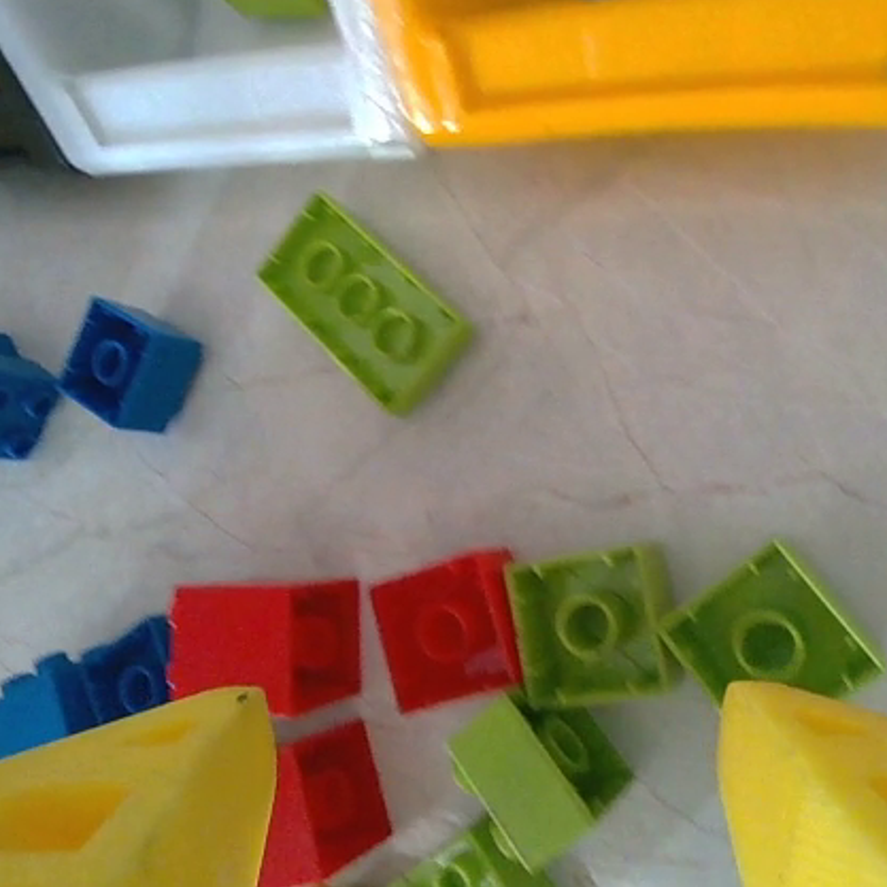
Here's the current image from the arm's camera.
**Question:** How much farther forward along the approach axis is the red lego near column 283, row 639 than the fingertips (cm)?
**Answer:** 9.0 cm

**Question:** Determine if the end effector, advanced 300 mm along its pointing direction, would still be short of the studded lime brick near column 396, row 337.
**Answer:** No

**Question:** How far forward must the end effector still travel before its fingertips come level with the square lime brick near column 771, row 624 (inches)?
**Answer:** 2.5 in

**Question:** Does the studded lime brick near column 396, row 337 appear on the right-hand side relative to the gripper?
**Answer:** No

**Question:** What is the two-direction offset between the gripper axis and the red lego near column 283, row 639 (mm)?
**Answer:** Left by 50 mm, then down by 67 mm

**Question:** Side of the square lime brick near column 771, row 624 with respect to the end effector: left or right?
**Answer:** Right

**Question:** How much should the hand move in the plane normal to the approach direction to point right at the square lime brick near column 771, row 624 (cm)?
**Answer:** Right by 5.7 cm, then down by 4.0 cm

